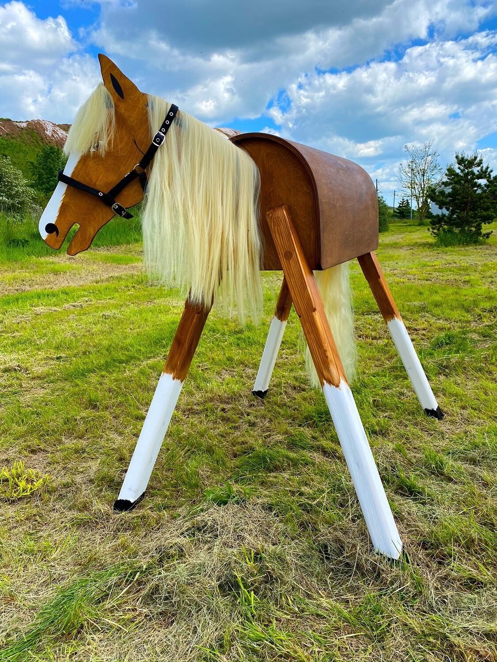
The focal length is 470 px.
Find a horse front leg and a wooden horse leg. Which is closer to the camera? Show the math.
Horse front leg: at (161, 405), depth ≈ 139.3 cm
Wooden horse leg: at (335, 385), depth ≈ 124.2 cm
Comparison: 124.2 < 139.3
Closer to the camera: wooden horse leg
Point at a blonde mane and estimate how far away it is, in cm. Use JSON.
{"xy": [202, 215], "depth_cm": 127.5}
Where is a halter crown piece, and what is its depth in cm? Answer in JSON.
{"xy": [130, 174], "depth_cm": 128.4}
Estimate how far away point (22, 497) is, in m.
1.56
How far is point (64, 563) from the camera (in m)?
1.26
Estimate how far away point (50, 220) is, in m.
1.34
